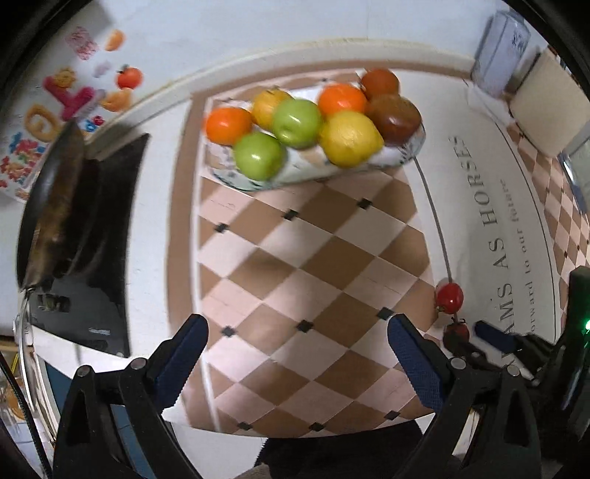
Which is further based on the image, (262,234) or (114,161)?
(114,161)

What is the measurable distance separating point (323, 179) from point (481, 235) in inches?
8.34

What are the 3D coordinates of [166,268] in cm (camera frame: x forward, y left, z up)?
(26.0, 17.0, -2.4)

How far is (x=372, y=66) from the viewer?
0.975ft

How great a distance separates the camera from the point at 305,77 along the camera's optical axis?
1.004 feet

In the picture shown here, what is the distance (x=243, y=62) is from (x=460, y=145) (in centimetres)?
38.6

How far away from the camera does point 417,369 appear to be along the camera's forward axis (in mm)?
75

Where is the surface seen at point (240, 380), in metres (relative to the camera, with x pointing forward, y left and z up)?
(0.216, 0.062, -0.146)

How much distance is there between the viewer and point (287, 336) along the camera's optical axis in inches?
8.71

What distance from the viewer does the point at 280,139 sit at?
21.7 centimetres

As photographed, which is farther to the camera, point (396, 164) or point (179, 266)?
point (179, 266)

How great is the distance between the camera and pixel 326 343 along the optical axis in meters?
0.214

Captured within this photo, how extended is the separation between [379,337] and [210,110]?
419 millimetres

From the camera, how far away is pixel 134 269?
269 mm

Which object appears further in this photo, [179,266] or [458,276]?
[179,266]

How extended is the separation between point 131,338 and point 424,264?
396 mm

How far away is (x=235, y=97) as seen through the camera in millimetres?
316

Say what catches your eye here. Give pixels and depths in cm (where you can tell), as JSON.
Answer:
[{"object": "white patterned plate", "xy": [402, 153], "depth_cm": 23.0}, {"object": "dark pan", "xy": [52, 206]}, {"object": "black induction cooktop", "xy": [92, 236]}, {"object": "yellow lemon", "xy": [349, 138], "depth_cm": 19.5}]
